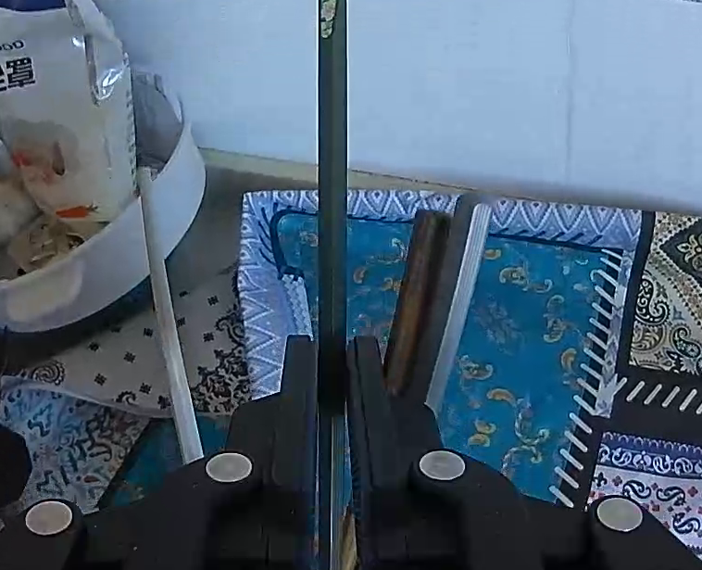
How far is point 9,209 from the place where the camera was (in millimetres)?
327

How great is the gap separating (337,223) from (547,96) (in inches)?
7.02

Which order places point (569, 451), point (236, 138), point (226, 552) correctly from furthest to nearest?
point (236, 138), point (569, 451), point (226, 552)

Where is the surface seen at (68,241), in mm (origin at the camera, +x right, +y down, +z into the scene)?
(-166, -22, 307)

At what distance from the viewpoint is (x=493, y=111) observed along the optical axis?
0.27 m

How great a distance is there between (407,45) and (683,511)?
0.26 m

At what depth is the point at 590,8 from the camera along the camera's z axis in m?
0.21

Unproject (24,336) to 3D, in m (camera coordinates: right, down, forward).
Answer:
(-0.190, 0.035, 0.297)

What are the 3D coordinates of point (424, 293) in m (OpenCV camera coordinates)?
(0.014, 0.002, 0.112)

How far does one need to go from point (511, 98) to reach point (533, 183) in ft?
0.17

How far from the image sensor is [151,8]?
309mm

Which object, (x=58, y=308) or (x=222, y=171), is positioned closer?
(x=58, y=308)

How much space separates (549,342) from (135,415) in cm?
23.8

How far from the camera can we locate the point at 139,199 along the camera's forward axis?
27.2 centimetres

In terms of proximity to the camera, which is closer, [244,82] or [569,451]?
[569,451]

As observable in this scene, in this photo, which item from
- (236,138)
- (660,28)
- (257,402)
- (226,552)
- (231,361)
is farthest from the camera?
(236,138)

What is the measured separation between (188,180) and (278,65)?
84mm

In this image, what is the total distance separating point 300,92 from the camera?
1.042 ft

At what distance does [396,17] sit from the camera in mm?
254

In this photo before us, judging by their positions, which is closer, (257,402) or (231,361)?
(257,402)

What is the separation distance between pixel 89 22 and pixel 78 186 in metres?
0.08

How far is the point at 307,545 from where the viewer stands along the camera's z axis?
2.90 inches

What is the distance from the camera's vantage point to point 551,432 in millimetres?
266
